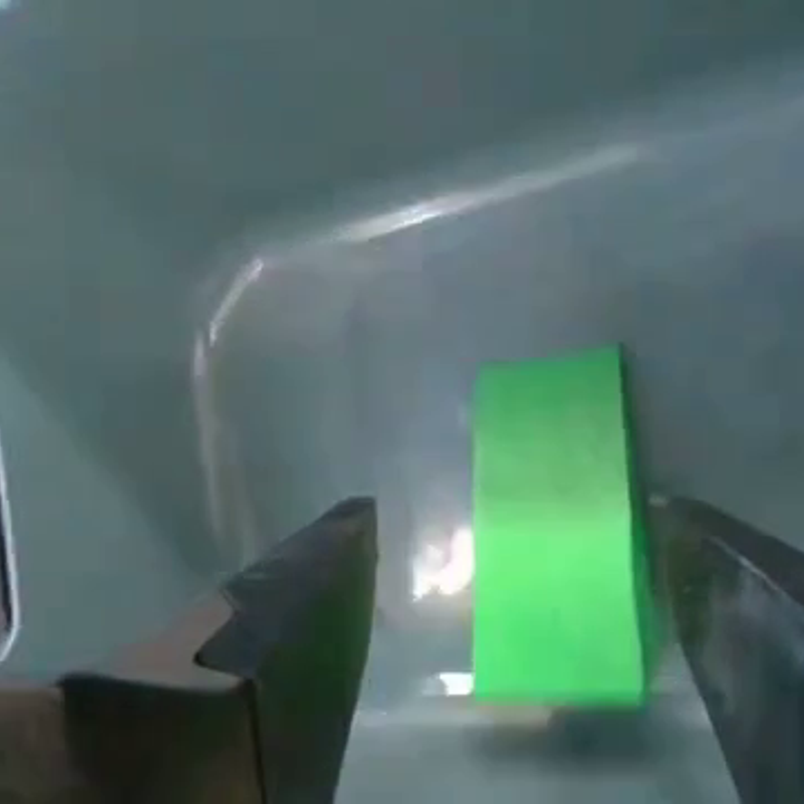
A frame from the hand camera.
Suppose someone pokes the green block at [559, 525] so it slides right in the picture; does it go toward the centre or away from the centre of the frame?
away from the centre
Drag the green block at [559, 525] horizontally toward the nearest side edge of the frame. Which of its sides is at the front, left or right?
right
